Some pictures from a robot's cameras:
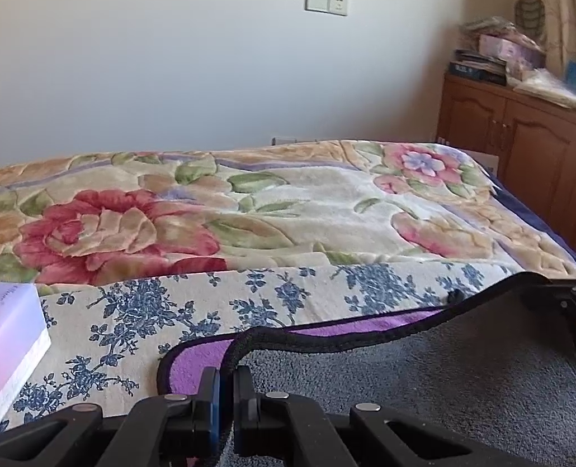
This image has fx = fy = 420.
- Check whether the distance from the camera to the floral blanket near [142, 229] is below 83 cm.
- yes
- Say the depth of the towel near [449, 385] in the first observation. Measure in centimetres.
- 20.1 cm
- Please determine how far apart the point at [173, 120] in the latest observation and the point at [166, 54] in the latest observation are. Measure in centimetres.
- 22.0 cm
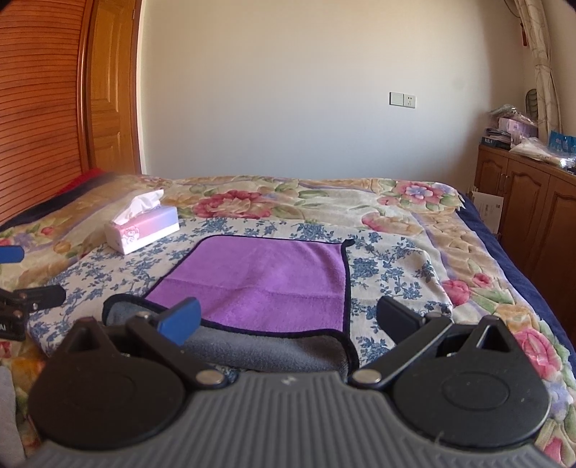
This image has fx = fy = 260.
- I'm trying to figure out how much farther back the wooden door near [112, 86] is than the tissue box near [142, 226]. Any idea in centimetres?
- 80.0 cm
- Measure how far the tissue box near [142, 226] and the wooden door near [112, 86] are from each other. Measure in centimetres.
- 152.3 cm
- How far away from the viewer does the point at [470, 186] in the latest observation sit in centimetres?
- 138.2 cm
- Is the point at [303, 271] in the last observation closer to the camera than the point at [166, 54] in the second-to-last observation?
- yes
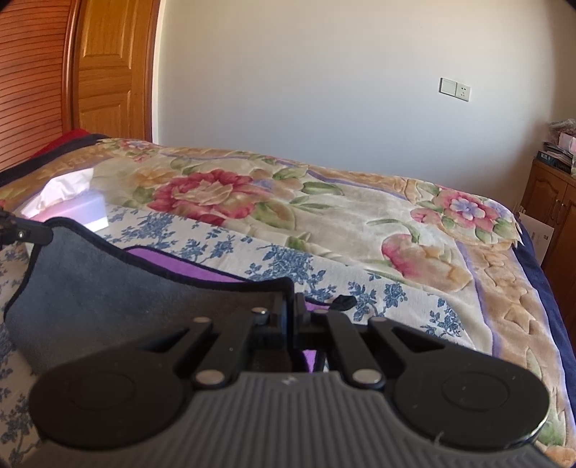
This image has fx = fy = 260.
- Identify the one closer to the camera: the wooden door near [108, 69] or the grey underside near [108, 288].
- the grey underside
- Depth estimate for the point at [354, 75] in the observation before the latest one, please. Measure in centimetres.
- 128.0 cm
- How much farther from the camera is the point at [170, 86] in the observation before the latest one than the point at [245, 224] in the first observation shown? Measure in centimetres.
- 96.4 cm
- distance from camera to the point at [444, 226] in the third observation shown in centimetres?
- 47.3 cm
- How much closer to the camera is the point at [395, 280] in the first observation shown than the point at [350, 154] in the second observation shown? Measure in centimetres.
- 109.8 cm
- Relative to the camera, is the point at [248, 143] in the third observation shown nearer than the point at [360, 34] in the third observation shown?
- no
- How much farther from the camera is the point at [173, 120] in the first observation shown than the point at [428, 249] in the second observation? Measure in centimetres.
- 82.4 cm
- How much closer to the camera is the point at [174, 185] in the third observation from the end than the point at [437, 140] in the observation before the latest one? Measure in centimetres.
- 74.5 cm
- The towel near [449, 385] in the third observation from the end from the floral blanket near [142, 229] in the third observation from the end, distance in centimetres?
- 37.9 cm
